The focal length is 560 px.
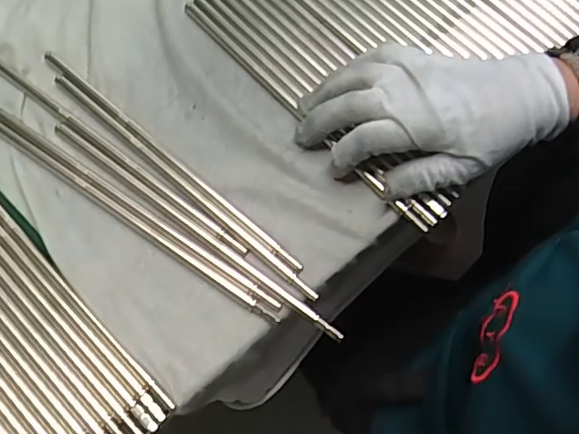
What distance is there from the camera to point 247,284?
349mm

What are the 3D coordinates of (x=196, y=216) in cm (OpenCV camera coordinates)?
(-6.0, 0.0, 36.4)

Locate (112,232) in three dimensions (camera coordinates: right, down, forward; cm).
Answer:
(-11.4, 1.0, 36.4)

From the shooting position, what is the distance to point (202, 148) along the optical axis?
1.245ft

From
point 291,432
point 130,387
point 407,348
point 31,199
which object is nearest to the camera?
point 130,387

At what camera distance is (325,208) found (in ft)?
1.20

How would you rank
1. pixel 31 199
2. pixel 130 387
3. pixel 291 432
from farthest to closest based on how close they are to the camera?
pixel 291 432
pixel 31 199
pixel 130 387

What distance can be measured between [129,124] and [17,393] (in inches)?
7.21

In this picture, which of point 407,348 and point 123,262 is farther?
point 407,348

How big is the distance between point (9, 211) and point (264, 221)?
0.17m

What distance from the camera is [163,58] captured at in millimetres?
404

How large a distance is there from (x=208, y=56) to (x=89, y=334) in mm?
205

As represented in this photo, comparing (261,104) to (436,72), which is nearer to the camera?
(436,72)

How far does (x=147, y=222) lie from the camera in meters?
0.36

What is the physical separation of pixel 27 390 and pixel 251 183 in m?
0.18

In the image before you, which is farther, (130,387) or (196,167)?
(196,167)

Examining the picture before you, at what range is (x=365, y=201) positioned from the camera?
370 millimetres

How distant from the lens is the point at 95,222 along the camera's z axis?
14.43 inches

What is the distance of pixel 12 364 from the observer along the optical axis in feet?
1.12

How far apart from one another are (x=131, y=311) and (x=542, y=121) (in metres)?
0.28

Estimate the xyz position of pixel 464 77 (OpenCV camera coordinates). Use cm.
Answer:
(10.8, -8.7, 34.8)

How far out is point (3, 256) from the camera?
36.0cm

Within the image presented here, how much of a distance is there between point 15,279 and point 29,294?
0.58 inches
